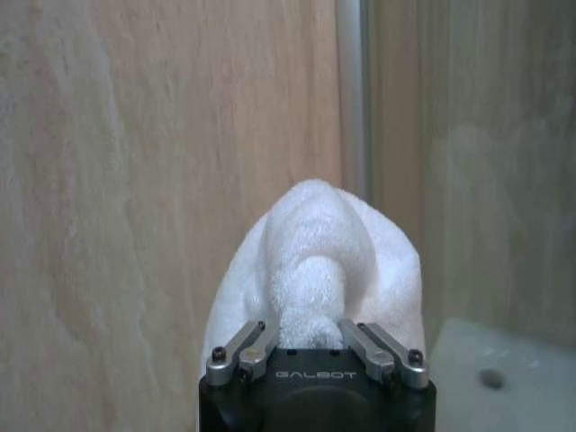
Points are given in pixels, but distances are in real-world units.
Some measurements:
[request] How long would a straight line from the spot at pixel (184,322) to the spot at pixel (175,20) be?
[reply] ~21.4 cm
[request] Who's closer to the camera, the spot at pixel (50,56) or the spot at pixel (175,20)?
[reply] The spot at pixel (50,56)
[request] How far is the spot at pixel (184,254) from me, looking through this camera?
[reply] ~28.4 cm
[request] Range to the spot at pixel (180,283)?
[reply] ~28.3 cm
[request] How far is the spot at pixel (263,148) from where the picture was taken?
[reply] ~35.7 cm
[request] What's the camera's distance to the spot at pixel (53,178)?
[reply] ~20.5 cm
